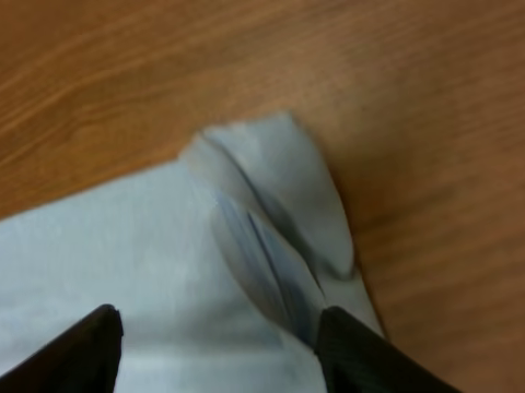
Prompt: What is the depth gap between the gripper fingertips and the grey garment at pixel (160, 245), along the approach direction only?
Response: 3.1 inches forward.

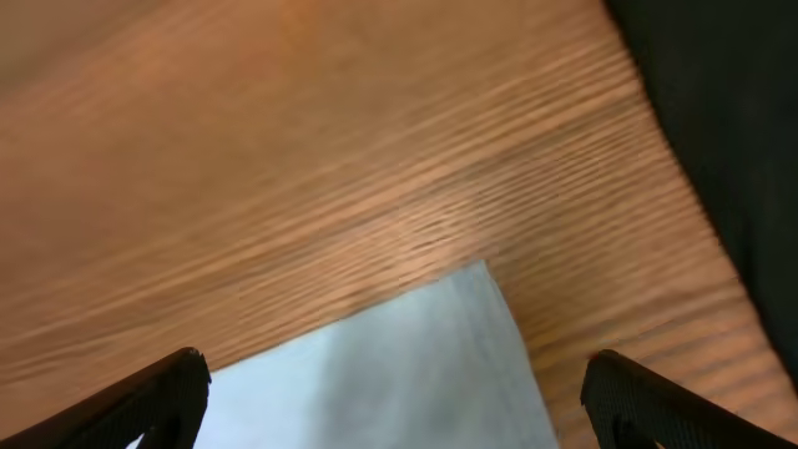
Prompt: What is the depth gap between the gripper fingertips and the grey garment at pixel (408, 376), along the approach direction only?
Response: 2.5 inches forward.

